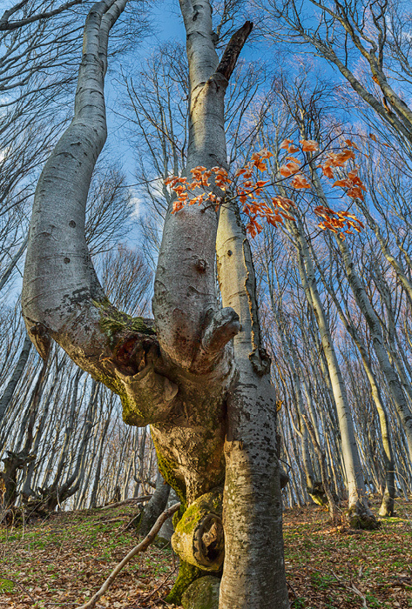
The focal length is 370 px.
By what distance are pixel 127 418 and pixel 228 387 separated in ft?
2.14

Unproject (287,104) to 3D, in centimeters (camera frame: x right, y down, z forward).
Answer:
(196, -482, 845)

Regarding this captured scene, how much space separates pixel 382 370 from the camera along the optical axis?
23.6ft

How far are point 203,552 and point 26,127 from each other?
32.0 feet

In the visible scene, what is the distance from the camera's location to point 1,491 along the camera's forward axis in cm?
751

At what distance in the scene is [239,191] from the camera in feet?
7.86

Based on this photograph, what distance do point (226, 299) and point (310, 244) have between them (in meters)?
6.07

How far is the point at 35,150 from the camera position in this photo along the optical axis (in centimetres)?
885

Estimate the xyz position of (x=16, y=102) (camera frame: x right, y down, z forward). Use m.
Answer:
(-4.43, -4.74, 7.93)

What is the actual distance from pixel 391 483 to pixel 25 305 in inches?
374

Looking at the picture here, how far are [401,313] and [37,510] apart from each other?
11.5m

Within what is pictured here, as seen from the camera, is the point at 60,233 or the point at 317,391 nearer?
the point at 60,233

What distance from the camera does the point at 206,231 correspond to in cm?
223

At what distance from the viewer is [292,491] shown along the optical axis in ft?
52.0

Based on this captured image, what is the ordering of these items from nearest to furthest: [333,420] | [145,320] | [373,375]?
1. [145,320]
2. [373,375]
3. [333,420]

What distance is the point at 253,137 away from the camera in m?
8.49

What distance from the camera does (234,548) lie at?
2.30 m

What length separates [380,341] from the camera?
7.28m

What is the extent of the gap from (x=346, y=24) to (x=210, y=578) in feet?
25.6

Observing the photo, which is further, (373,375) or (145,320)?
(373,375)

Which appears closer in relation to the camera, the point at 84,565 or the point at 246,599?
the point at 246,599

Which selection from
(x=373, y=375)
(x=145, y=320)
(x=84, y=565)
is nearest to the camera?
(x=145, y=320)

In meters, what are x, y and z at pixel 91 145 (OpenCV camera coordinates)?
(-0.81, -1.12, 2.45)
